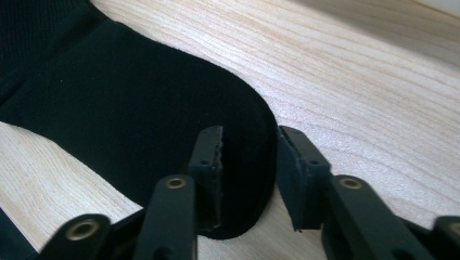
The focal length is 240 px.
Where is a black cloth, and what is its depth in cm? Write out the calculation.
Location: (109, 92)
Edges: (98, 173), (162, 45)
Size in the image = sqrt((162 - 98)^2 + (173 - 45)^2) = 143 px
True size ≈ 7.8 cm
Depth = focal length * true size / size in the image = 240 * 7.8 / 143 = 13.1 cm
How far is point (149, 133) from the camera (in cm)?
11.7
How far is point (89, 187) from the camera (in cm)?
13.5
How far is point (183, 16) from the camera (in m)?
0.14
